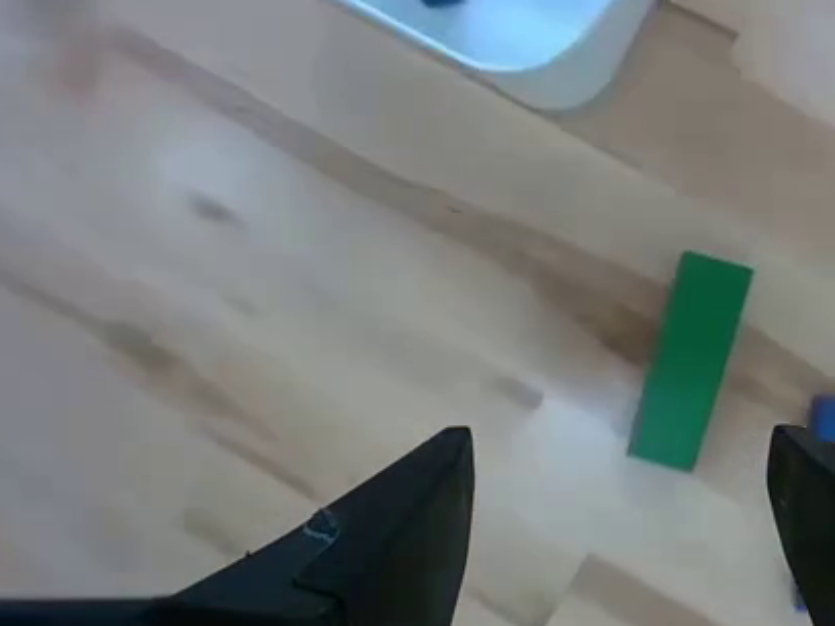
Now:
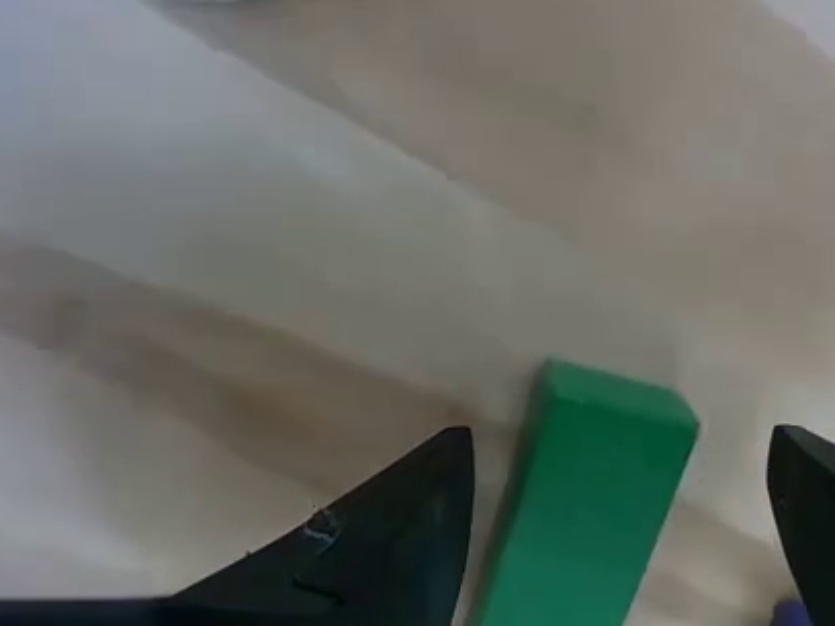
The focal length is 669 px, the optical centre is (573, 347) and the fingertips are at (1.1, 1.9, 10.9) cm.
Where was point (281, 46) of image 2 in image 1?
[592, 127]
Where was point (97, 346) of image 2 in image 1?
[529, 272]
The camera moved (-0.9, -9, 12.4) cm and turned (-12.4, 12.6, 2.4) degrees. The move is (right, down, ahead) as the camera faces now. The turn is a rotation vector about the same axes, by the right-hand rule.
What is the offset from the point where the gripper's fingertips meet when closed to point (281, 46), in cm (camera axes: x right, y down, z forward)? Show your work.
In image 1: (592, 127)
Lens distortion: small
Corrected for the turn = (592, 127) rotated by (12.4, -12.6, -2.4) degrees = (423, -53)
Disparity in x = 423 − 281 = 142 px
Pixels from centre = 423 − 573 = -150 px
Depth = (focal length × move right − pixels from centre × move ahead) ÷ disparity = (669 × (-0.9) − (-150) × 12.4) ÷ 142 = (-602.1 − (-1860)) ÷ 142 = 1257.9 ÷ 142 = 8.9 cm
Right of the camera = (x − centre x) × depth ÷ focal length = (281 − 573) × 8.9 ÷ 669 = -3.9 cm
Down from the camera = (y − centre y) × depth ÷ focal length = (46 − 347) × 8.9 ÷ 669 = -4.0 cm
From the fingertips = (right, down, depth) − fingertips = (-3.9, -4.0, 8.9) − (1.1, 1.9, 10.9) = (-5.0, -5.9, -2.0) cm
Between the fingers? no
